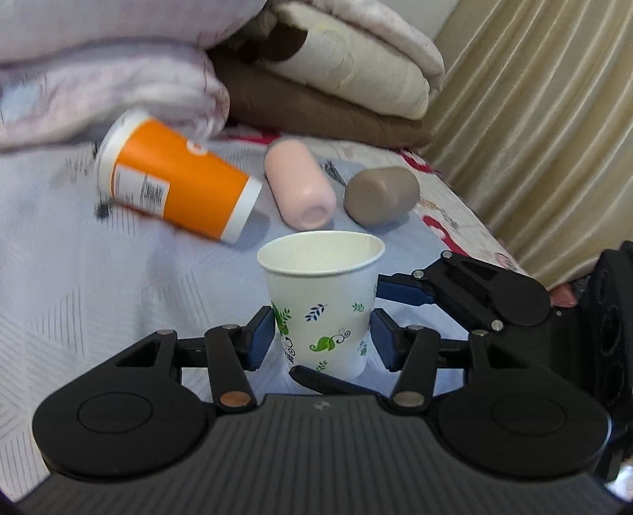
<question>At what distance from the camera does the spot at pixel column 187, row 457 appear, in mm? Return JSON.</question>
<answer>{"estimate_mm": 41}</answer>
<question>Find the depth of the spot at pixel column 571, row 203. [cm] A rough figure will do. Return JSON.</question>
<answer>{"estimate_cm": 70}</answer>
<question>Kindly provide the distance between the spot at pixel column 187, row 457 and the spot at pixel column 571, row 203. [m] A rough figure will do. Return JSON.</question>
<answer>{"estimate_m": 1.09}</answer>
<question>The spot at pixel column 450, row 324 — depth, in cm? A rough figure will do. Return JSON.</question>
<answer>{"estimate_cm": 32}</answer>
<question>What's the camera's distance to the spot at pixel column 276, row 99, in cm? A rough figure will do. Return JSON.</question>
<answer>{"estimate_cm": 47}</answer>
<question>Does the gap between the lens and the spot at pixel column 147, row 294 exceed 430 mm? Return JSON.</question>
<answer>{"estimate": false}</answer>
